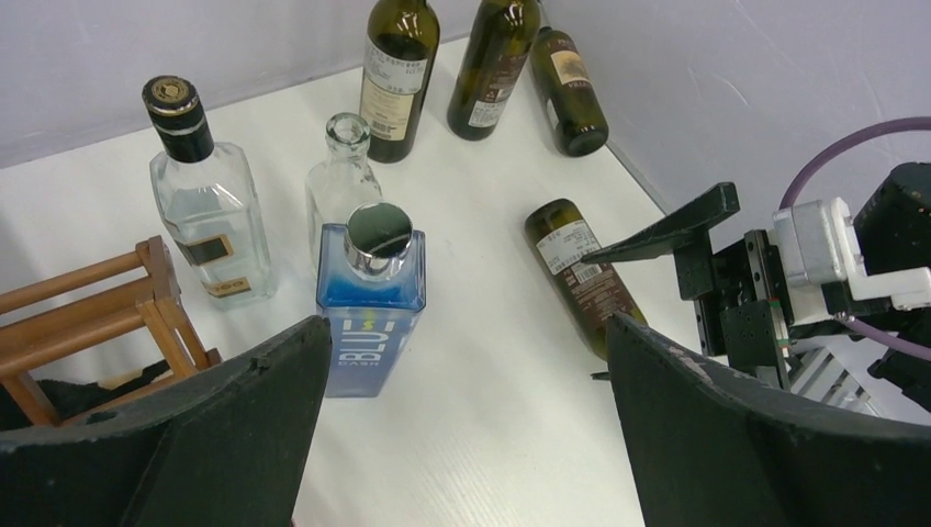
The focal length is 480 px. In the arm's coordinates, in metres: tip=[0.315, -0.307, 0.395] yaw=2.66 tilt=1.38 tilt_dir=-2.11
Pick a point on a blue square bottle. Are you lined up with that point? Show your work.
Blue square bottle: pixel (373, 255)
Going straight down, the gripper lands at: (373, 456)
Offset right in the image: about -0.029 m
Offset up in the image: about 0.060 m
Image right, in the arm's axes = (cos(yaw), sin(yaw)) = (cos(2.66), sin(2.66)) = (-0.886, 0.463)
Image up, in the arm's axes = (-sin(yaw), cos(yaw)) = (-0.463, -0.886)
Move = offset right * image right + offset up * image up = -0.029 * (-0.886, 0.463) + 0.060 * (-0.463, -0.886) = (-0.002, -0.067) m
Goal = tip + move = (0.315, -0.307) + (-0.002, -0.067) = (0.313, -0.374) m
Distance to move = sqrt((-0.002)^2 + (-0.067)^2) = 0.067 m
Lined up (within 0.02 m)? 0.067 >= 0.02, so no
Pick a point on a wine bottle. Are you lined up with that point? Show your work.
Wine bottle: pixel (402, 43)
Going straight down, the gripper lands at: (373, 456)
Offset right in the image: about -0.019 m, after correcting for the viewing angle (in raw pixels, the point is right of the landing spot)
Offset up in the image: about 0.359 m
Image right, in the arm's axes = (cos(yaw), sin(yaw)) = (cos(2.66), sin(2.66)) = (-0.886, 0.463)
Image up, in the arm's axes = (-sin(yaw), cos(yaw)) = (-0.463, -0.886)
Move = offset right * image right + offset up * image up = -0.019 * (-0.886, 0.463) + 0.359 * (-0.463, -0.886) = (-0.149, -0.327) m
Goal = tip + move = (0.315, -0.307) + (-0.149, -0.327) = (0.166, -0.634) m
Distance to move = sqrt((-0.149)^2 + (-0.327)^2) = 0.359 m
Lined up (within 0.02 m)? 0.359 >= 0.02, so no
